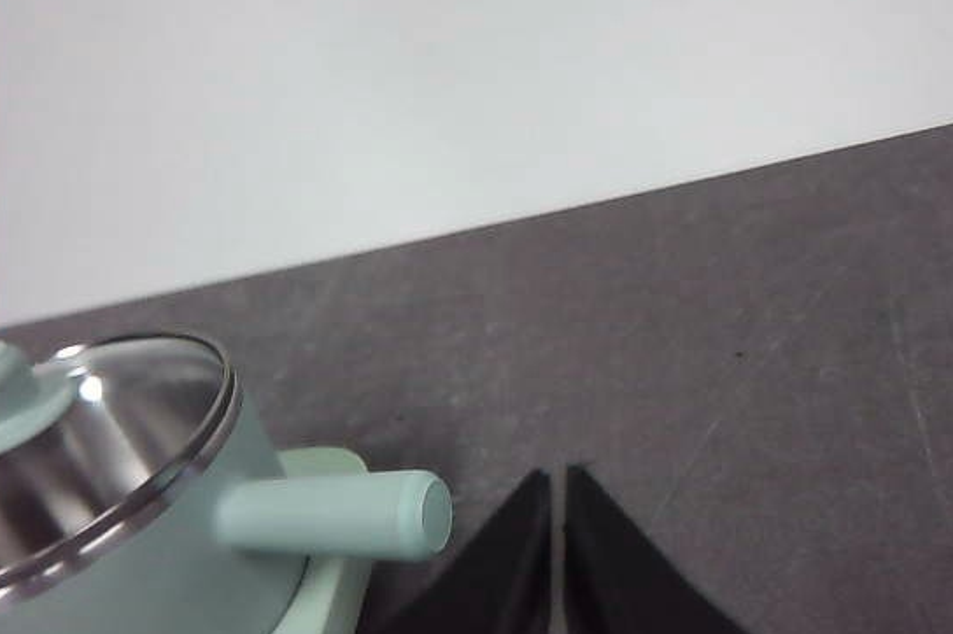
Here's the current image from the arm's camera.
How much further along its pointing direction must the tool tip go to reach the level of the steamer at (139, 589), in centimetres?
11.3
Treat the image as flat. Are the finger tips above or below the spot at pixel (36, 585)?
above
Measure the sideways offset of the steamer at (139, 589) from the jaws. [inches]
left: 5.6
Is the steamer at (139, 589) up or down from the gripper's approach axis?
down
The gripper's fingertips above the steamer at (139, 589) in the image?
yes
